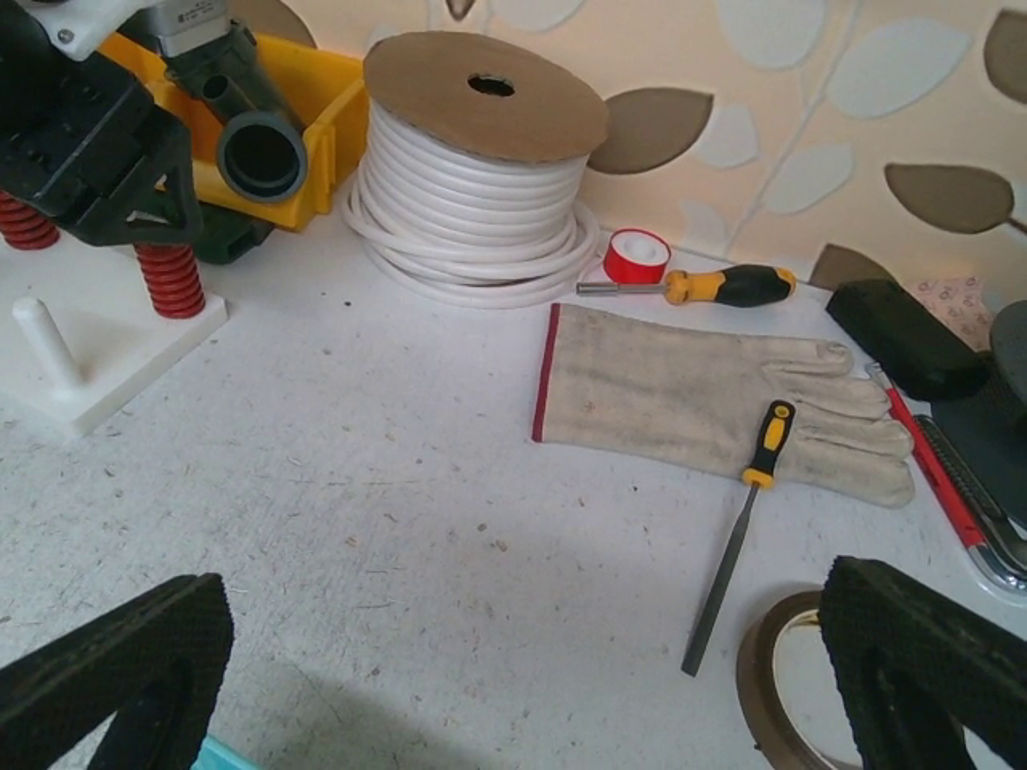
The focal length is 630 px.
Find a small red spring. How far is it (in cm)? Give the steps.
Location: (169, 265)
Opposite edges: (147, 285), (198, 271)
Size in pixels = √((198 − 147)² + (285 − 271)²) = 53 px
Actual size ≈ 2.9 cm
Distance from the camera = focal length × actual size ÷ size in pixels = 630 × 2.9 ÷ 53 = 34.5 cm
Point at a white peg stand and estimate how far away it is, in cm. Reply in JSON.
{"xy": [84, 337], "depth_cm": 35.7}
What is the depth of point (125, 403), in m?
0.346
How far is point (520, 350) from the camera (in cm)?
42.8
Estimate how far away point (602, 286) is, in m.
0.478
